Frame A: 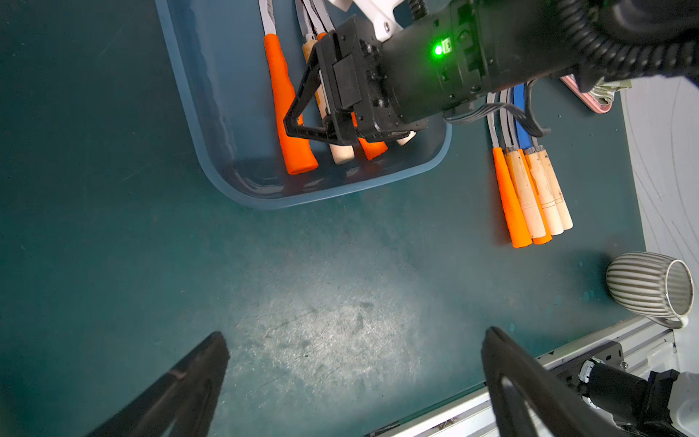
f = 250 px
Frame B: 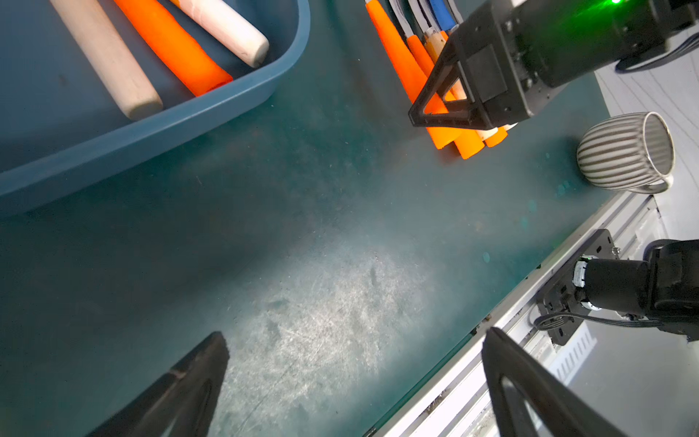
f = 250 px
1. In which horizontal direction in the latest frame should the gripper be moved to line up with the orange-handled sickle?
Left.
